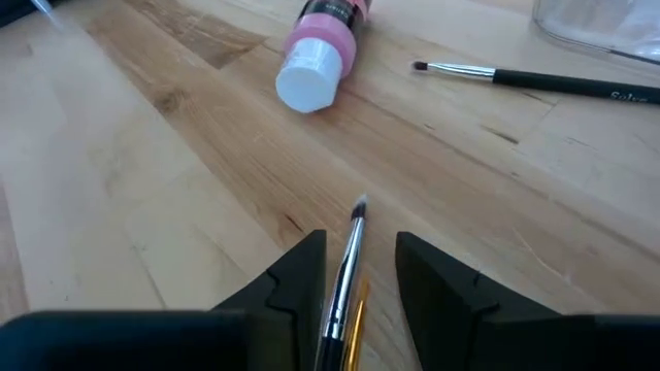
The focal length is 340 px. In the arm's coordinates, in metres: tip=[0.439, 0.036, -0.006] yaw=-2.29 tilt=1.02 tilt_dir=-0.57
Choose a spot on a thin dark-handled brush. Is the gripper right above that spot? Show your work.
Thin dark-handled brush: pixel (355, 224)
Going straight down, the gripper lands at: (366, 255)
Offset right in the image ≈ -0.003 m
Offset up in the image ≈ 0.012 m
Image right, in the arm's axes = (cos(yaw), sin(yaw)) = (cos(-2.29), sin(-2.29)) = (-0.659, -0.752)
Image up, in the arm's axes = (-sin(yaw), cos(yaw)) = (0.752, -0.659)
Move = offset right × image right + offset up × image up = -0.003 × (-0.659, -0.752) + 0.012 × (0.752, -0.659) = (0.011, -0.006) m
Goal = tip + move = (0.439, 0.036) + (0.011, -0.006) = (0.450, 0.030) m
Length of the move = √(0.011² + (-0.006)²) = 0.013 m
Lined up (within 0.02 m)? 0.013 < 0.02, so yes
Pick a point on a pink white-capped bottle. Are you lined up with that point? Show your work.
Pink white-capped bottle: pixel (322, 46)
Going straight down, the gripper lands at: (366, 255)
Offset right in the image ≈ -0.010 m
Offset up in the image ≈ 0.088 m
Image right, in the arm's axes = (cos(yaw), sin(yaw)) = (cos(-2.29), sin(-2.29)) = (-0.659, -0.752)
Image up, in the arm's axes = (-sin(yaw), cos(yaw)) = (0.752, -0.659)
Move = offset right × image right + offset up × image up = -0.010 × (-0.659, -0.752) + 0.088 × (0.752, -0.659) = (0.073, -0.050) m
Goal = tip + move = (0.439, 0.036) + (0.073, -0.050) = (0.512, -0.014) m
Length of the move = √(0.073² + (-0.050)²) = 0.088 m
Lined up (within 0.02 m)? 0.088 ≥ 0.02, so no
